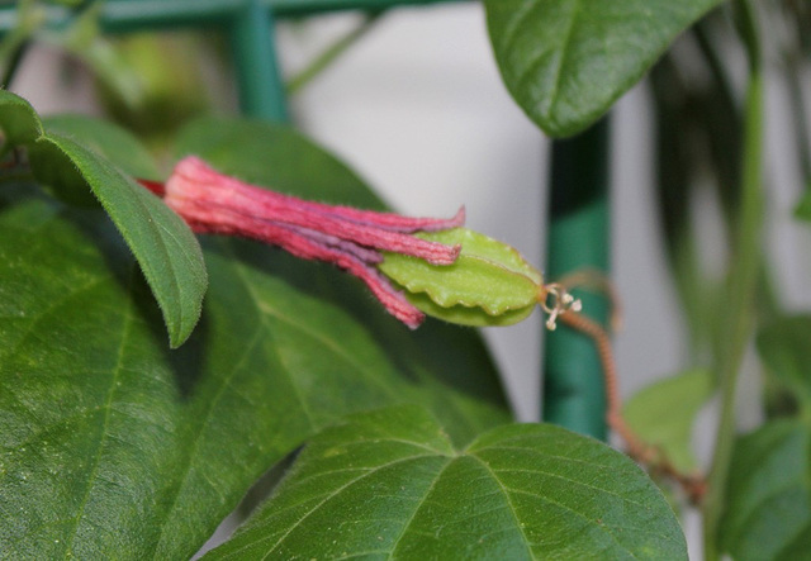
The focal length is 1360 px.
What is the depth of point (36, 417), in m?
0.166
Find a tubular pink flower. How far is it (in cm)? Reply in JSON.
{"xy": [307, 227], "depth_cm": 18.4}
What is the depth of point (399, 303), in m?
0.180
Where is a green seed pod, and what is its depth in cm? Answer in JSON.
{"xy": [469, 281], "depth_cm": 17.8}
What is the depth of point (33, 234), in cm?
18.5
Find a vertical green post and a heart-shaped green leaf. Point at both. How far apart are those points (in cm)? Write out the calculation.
Vertical green post: at (567, 257), depth ≈ 24.0 cm
Heart-shaped green leaf: at (342, 290), depth ≈ 22.1 cm
Offset across the image ≈ 3.9 cm
Depth offset = 24.0 - 22.1 = 1.9 cm
Straight-line distance = √(offset across the image² + depth offset²) = √(3.9² + 1.9²) = 4.3 cm
